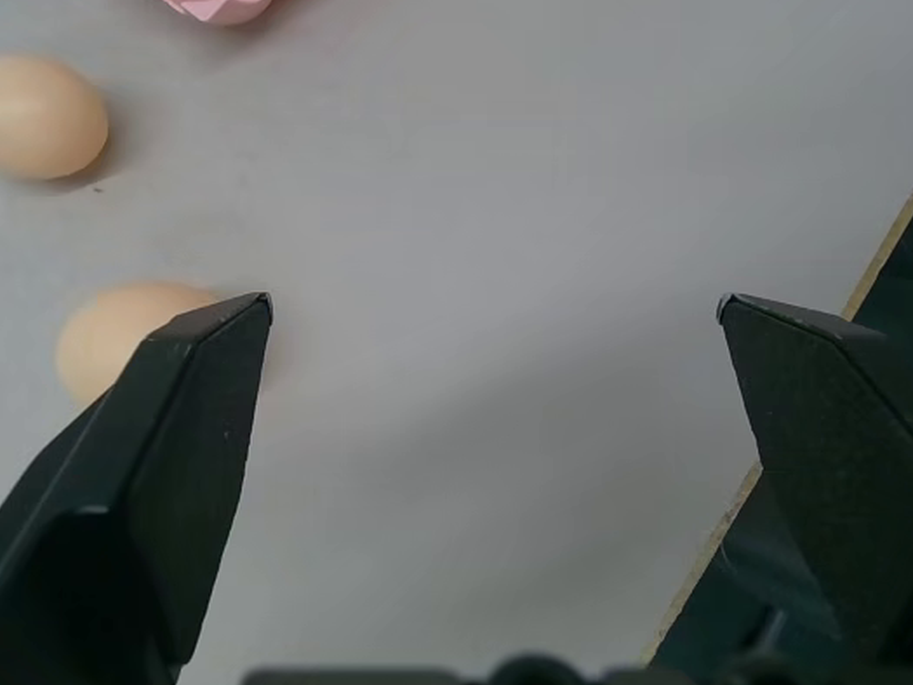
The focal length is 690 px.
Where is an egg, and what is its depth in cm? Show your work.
Location: (26, 115)
Endpoints: (26, 56), (26, 178)
Apparent size = 178 - 56 = 122 px
True size ≈ 3.7 cm
Distance from the camera = focal length * true size / apparent size = 690 * 3.7 / 122 = 20.9 cm
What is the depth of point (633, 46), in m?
0.224
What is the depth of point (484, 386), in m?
0.181
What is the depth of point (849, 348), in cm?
7.4
